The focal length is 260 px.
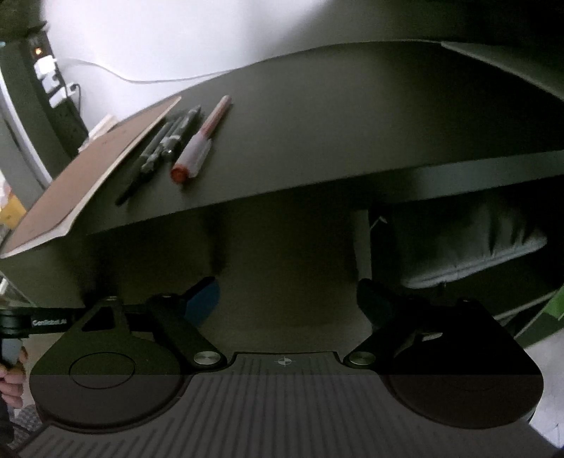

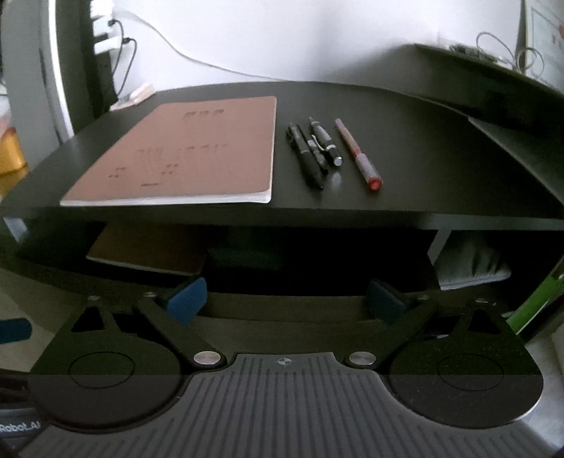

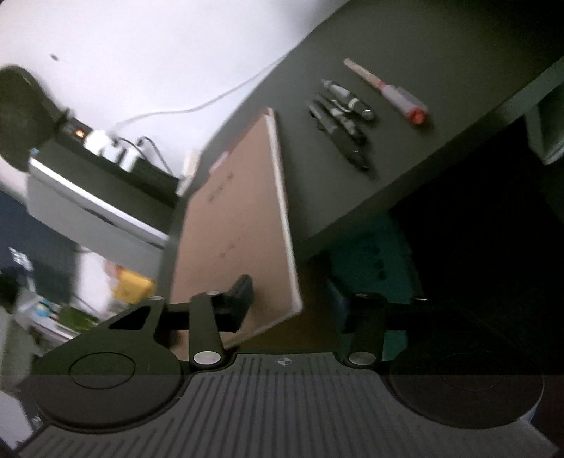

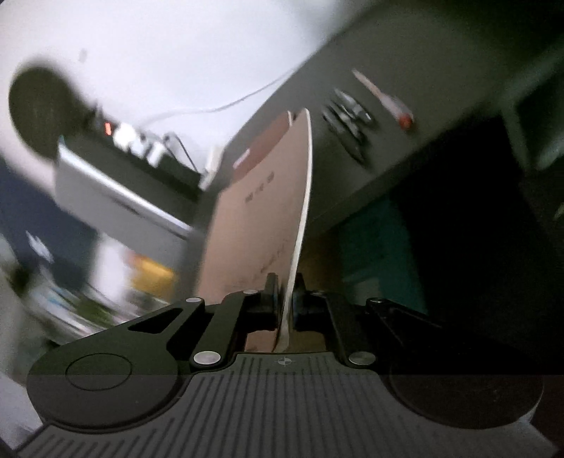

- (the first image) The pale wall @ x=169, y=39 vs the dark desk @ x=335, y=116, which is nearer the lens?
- the dark desk
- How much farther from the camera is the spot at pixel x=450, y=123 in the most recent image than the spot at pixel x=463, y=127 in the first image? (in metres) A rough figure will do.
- 0.04 m
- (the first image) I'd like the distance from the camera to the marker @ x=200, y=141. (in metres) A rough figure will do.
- 0.16 m
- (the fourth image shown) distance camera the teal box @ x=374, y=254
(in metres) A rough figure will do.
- 0.29 m
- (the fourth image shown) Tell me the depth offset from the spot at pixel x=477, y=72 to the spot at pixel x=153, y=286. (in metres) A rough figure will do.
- 0.84 m
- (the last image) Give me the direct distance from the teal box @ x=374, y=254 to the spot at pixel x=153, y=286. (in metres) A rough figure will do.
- 0.99 m
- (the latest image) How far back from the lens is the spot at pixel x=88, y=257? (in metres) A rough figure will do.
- 1.04 m
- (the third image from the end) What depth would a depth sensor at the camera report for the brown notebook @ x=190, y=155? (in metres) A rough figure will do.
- 0.22 m
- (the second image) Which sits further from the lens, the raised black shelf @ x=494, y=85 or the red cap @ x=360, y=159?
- the raised black shelf
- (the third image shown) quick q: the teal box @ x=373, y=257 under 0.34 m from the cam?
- yes
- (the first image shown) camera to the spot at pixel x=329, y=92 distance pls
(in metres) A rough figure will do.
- 0.19 m
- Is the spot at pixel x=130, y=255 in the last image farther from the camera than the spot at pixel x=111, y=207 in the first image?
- yes
